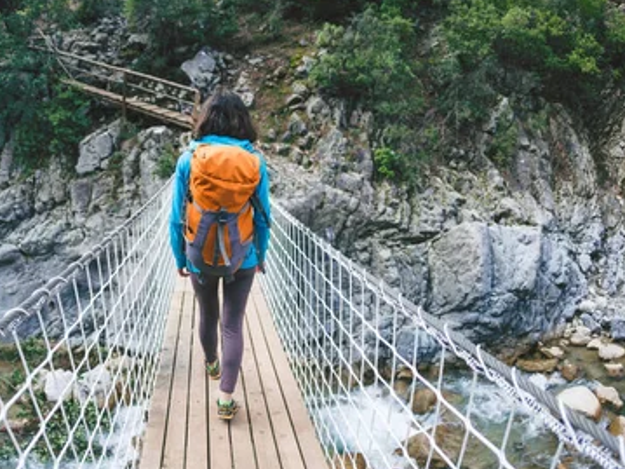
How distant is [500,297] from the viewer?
654cm

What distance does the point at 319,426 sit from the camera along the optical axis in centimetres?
202

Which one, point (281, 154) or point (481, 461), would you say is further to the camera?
point (281, 154)

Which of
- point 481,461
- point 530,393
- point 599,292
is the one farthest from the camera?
point 599,292

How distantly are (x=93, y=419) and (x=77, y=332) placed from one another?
1.95m

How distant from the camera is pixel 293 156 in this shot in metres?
6.72

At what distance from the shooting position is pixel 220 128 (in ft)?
5.23

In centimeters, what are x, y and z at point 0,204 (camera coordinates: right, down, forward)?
(-406, -37, 651)

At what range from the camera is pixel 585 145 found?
8.74 metres

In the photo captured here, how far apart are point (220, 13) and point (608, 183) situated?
246 inches

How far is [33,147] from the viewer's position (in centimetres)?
673

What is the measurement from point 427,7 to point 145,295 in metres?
7.53

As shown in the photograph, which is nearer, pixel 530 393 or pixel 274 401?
pixel 530 393

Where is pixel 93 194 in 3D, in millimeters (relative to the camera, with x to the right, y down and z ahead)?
(-2778, -502, 6486)

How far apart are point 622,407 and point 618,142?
15.3ft

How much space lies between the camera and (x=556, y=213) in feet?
25.6

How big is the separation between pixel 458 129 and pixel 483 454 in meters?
4.37

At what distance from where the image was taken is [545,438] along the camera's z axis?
17.0 feet

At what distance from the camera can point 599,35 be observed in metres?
9.06

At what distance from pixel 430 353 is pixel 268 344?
157 inches

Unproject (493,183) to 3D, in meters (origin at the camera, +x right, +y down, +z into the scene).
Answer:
(2.29, -0.67, 7.38)

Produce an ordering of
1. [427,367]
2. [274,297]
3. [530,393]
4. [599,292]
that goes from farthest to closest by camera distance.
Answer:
[599,292] > [427,367] > [274,297] > [530,393]

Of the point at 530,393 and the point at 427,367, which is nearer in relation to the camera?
the point at 530,393
